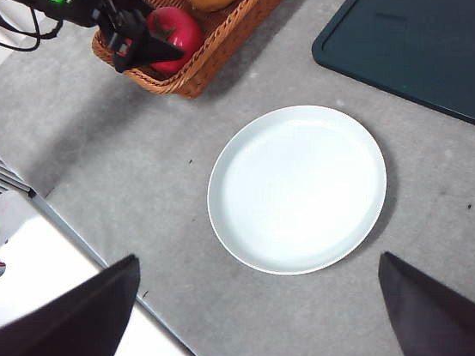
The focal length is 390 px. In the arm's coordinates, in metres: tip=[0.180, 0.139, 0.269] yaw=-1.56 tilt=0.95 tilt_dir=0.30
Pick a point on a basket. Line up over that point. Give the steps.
Basket: pixel (227, 27)
Spot straight below the gripper: (366, 350)
Gap right in the image ≈ -0.106 m
Gap up in the image ≈ 0.340 m
Image right, in the arm's axes = (cos(yaw), sin(yaw)) = (cos(-1.56), sin(-1.56)) = (0.011, -1.000)
Image up, in the arm's axes = (-sin(yaw), cos(yaw)) = (1.000, 0.011)
Move = gap right × image right + gap up × image up = -0.106 × (0.011, -1.000) + 0.340 × (1.000, 0.011) = (0.339, 0.110) m
Target = tip + move = (0.180, 0.139) + (0.339, 0.110) = (0.519, 0.249) m
Distance to move = √(0.339² + 0.110²) = 0.356 m
Lined up already (within 0.02 m)? 0.356 ≥ 0.02, so no
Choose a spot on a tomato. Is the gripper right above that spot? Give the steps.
Tomato: pixel (171, 23)
Spot straight below the gripper: (366, 350)
Gap right in the image ≈ -0.178 m
Gap up in the image ≈ 0.364 m
Image right, in the arm's axes = (cos(yaw), sin(yaw)) = (cos(-1.56), sin(-1.56)) = (0.011, -1.000)
Image up, in the arm's axes = (-sin(yaw), cos(yaw)) = (1.000, 0.011)
Move = gap right × image right + gap up × image up = -0.178 × (0.011, -1.000) + 0.364 × (1.000, 0.011) = (0.362, 0.182) m
Target = tip + move = (0.180, 0.139) + (0.362, 0.182) = (0.542, 0.321) m
Distance to move = √(0.362² + 0.182²) = 0.405 m
Lined up (within 0.02 m)? 0.405 ≥ 0.02, so no
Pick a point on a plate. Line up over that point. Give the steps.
Plate: pixel (297, 184)
Spot straight below the gripper: (366, 350)
Gap right in the image ≈ -0.048 m
Gap up in the image ≈ 0.157 m
Image right, in the arm's axes = (cos(yaw), sin(yaw)) = (cos(-1.56), sin(-1.56)) = (0.011, -1.000)
Image up, in the arm's axes = (-sin(yaw), cos(yaw)) = (1.000, 0.011)
Move = gap right × image right + gap up × image up = -0.048 × (0.011, -1.000) + 0.157 × (1.000, 0.011) = (0.156, 0.050) m
Target = tip + move = (0.180, 0.139) + (0.156, 0.050) = (0.336, 0.189) m
Distance to move = √(0.156² + 0.050²) = 0.164 m
Lined up already (within 0.02 m)? 0.164 ≥ 0.02, so no
